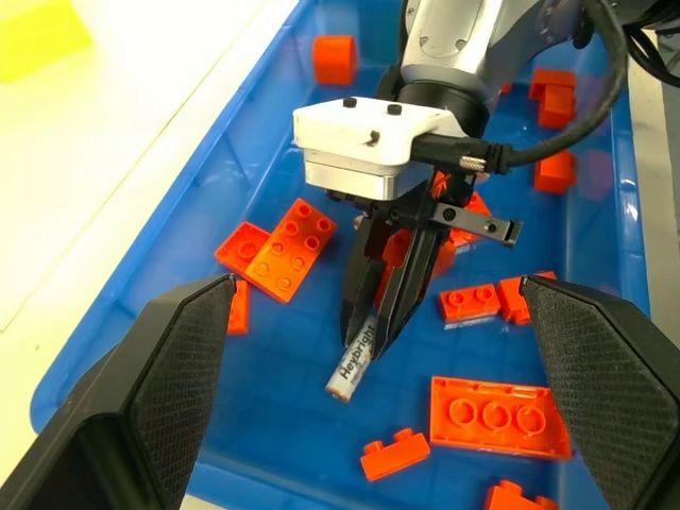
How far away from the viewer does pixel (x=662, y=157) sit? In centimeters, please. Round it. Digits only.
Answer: 28
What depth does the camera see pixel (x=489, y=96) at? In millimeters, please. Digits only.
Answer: 191
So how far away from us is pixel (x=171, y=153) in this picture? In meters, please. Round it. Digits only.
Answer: 0.33
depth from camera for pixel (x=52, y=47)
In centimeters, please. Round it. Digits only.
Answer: 42
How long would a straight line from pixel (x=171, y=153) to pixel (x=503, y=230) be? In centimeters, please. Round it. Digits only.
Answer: 26
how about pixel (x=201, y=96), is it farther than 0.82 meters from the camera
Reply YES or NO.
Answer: NO.
